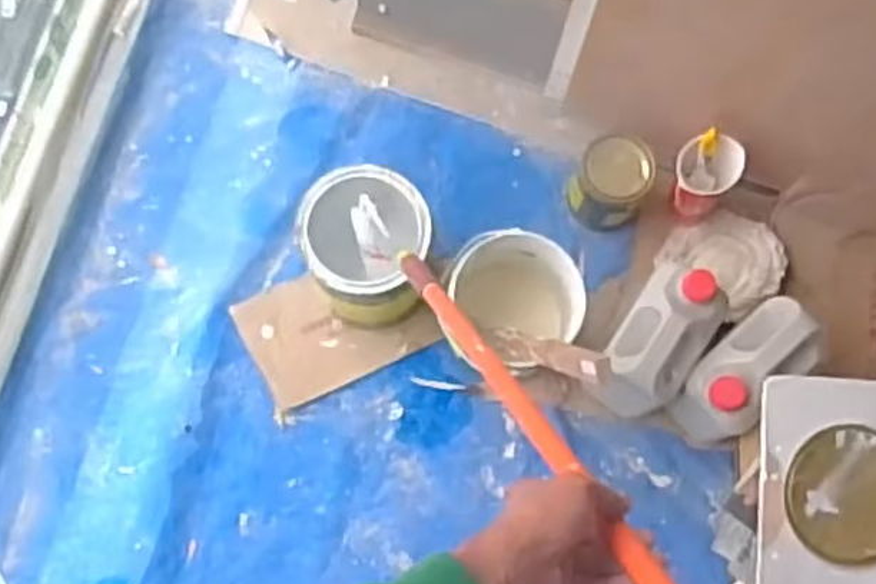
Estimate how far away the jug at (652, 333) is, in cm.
133.4
